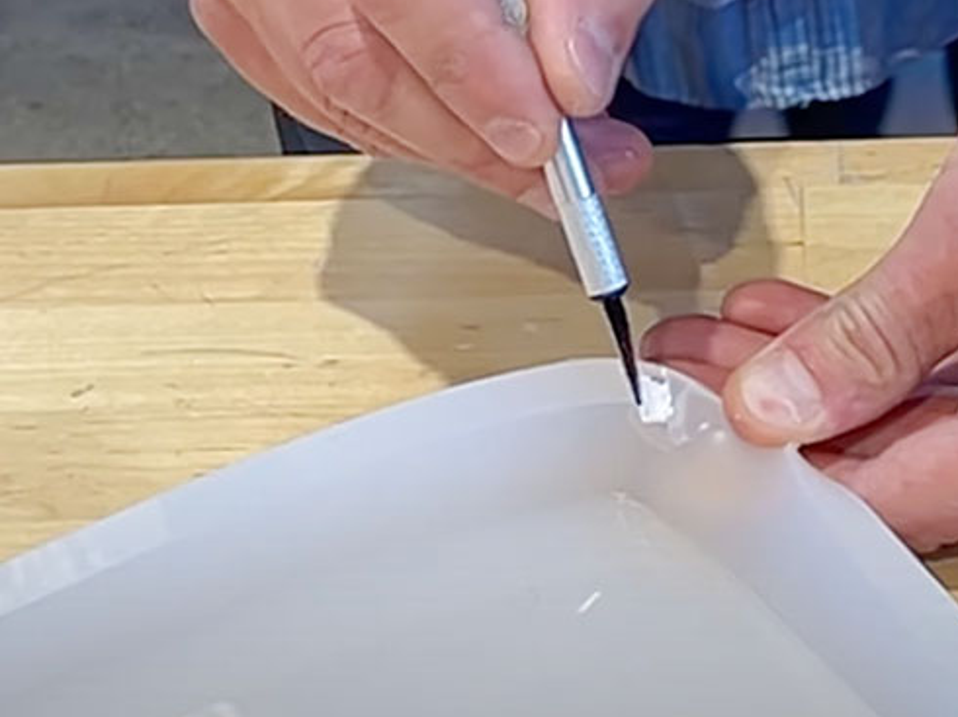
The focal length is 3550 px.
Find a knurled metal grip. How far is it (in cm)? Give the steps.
Position in the image: (587, 235)
Edge pixels: (554, 159), (614, 294)
Apparent size = sqrt((614 - 554)**2 + (294 - 159)**2) = 148 px
Actual size ~ 2.8 cm
Distance from the camera = focal length * actual size / apparent size = 3550 * 2.8 / 148 = 67.2 cm
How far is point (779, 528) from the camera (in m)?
0.67
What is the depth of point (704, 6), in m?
0.85
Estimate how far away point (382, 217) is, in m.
0.77
